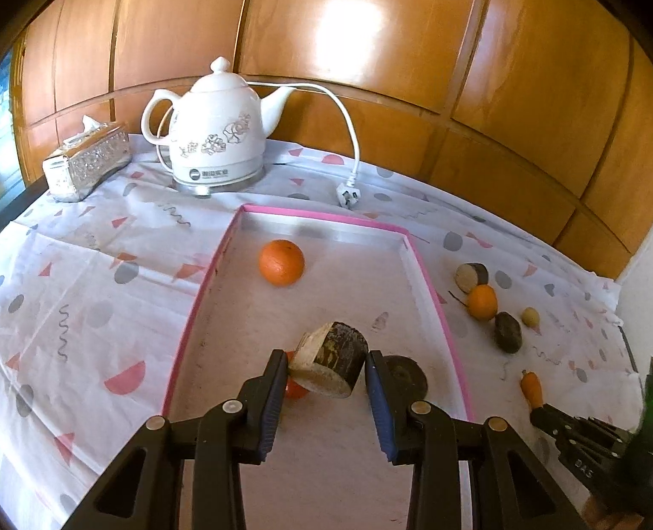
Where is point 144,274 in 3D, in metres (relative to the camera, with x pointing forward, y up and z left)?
(0.209, -0.005, 0.175)

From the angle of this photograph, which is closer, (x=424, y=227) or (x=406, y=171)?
(x=424, y=227)

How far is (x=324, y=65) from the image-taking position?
0.35 meters

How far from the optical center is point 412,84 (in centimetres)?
34.8

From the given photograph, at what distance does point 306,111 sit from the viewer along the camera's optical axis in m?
0.41

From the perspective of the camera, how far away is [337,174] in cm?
43.1

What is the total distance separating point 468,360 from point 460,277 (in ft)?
0.36

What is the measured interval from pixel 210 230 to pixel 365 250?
173 millimetres

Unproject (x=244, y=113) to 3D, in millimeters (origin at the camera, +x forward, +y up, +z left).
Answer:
(291, 201, 106)

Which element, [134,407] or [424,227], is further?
[424,227]

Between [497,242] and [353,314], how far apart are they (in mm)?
341

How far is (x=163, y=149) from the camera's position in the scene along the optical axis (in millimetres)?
392

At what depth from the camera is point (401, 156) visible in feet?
1.43

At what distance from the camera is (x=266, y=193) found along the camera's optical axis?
1.158 ft

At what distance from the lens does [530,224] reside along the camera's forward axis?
1.464 ft

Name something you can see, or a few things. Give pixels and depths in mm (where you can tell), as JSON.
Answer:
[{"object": "red tomato", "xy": [294, 389]}, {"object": "pink-rimmed tray", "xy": [187, 332], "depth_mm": 146}, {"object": "glittery tissue box", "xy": [87, 163]}, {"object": "dark cut chunk", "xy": [334, 353], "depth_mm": 103}, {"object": "white kettle", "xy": [217, 131], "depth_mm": 282}]

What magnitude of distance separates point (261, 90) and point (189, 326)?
438mm

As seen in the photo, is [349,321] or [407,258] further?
[407,258]
